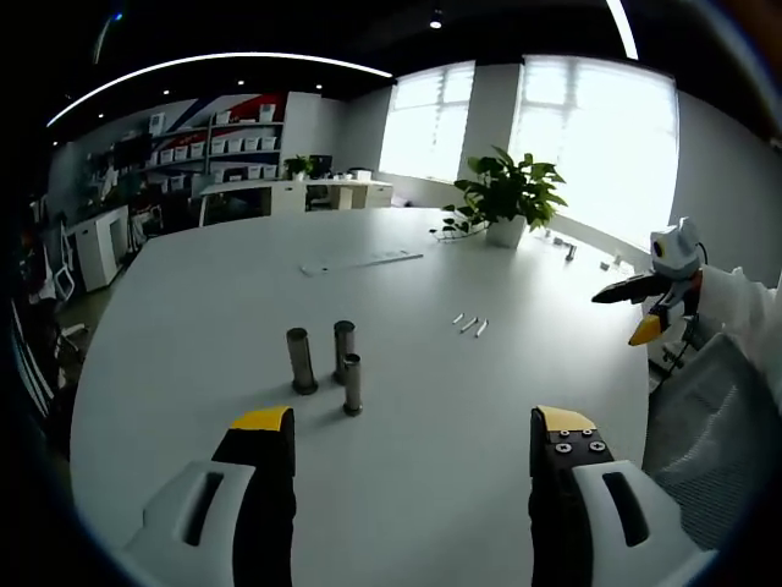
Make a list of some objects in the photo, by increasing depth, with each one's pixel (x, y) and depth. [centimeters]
1. metal cylinder: [353, 405]; 21.1 cm
2. metal cylinder: [343, 330]; 22.0 cm
3. metal cylinder: [303, 380]; 22.0 cm
4. white desk: [412, 367]; 28.3 cm
5. potted green plant: [506, 196]; 77.9 cm
6. white desk: [286, 196]; 248.5 cm
7. potted green plant: [298, 166]; 276.4 cm
8. white storage bin: [218, 144]; 319.9 cm
9. white storage bin: [233, 144]; 338.3 cm
10. white storage bin: [266, 114]; 346.8 cm

